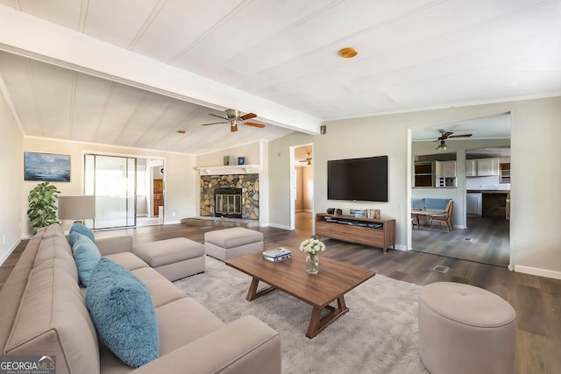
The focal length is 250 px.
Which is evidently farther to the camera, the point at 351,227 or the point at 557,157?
the point at 351,227

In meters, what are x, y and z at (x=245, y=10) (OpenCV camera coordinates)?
(-0.27, -1.39, 1.96)

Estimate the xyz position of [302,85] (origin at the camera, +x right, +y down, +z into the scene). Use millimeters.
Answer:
(309, -1406, 3430)

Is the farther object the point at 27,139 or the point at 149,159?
the point at 149,159

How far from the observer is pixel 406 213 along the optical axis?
4488 millimetres

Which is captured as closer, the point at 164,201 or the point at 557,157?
the point at 557,157

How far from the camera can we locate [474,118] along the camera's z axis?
12.7 feet

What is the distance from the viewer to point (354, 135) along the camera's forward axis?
511 cm

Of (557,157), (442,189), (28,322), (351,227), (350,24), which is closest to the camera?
(28,322)

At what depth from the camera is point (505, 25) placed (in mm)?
2012

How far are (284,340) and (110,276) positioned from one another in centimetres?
132

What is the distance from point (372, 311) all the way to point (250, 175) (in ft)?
18.4

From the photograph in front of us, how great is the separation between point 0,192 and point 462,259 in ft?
22.1

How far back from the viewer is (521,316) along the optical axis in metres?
2.28

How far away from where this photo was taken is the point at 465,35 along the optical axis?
2.17m

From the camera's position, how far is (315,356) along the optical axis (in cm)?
174

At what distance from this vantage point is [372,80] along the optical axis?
318cm

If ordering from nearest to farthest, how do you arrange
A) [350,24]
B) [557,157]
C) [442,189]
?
[350,24], [557,157], [442,189]

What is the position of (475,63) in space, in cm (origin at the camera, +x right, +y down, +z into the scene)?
(207, -131, 263)

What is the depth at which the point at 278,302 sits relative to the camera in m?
2.49

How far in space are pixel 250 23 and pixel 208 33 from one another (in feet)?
1.41

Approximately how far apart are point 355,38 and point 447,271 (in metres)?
3.20

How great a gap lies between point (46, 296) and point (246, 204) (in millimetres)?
6549
